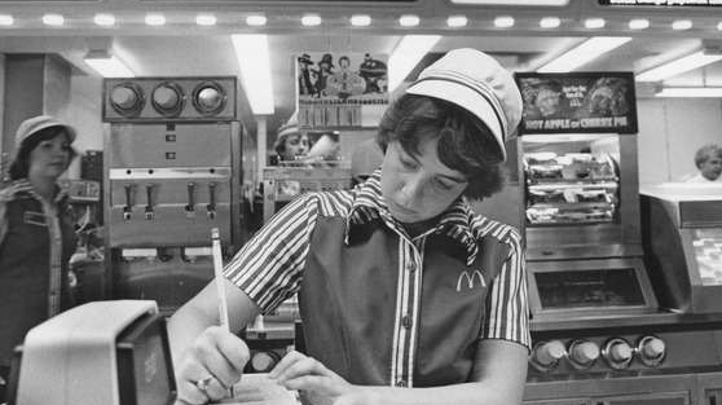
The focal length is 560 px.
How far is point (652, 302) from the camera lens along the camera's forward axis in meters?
2.84

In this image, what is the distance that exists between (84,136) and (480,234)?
881 centimetres

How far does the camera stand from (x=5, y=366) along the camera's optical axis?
2387mm

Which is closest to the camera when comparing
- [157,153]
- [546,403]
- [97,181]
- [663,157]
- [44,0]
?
[44,0]

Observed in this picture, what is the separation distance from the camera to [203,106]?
10.5 feet

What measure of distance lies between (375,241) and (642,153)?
9.79 meters

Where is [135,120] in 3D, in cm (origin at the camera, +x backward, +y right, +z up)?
(-317, -132, 48)

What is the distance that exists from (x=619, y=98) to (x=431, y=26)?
60.6 inches

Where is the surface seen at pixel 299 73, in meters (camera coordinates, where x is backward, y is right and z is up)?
(-3.03, -0.34, 0.72)

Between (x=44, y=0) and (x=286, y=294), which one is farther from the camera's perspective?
(x=44, y=0)

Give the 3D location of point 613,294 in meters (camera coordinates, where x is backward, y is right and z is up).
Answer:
(-2.98, 1.31, -0.47)

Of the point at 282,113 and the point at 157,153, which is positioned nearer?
the point at 157,153

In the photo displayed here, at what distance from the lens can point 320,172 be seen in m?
3.21

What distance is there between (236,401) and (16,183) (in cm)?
215

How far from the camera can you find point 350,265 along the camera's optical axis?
3.56 ft

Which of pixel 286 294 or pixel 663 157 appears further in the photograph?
pixel 663 157

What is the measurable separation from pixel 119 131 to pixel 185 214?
63 cm

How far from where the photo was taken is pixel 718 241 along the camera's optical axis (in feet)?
9.50

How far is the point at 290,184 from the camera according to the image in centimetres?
316

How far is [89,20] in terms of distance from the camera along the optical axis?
186 centimetres

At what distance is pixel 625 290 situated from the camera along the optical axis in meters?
2.96

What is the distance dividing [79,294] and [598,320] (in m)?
3.09

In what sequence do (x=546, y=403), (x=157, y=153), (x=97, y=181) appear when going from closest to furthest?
(x=546, y=403) < (x=157, y=153) < (x=97, y=181)
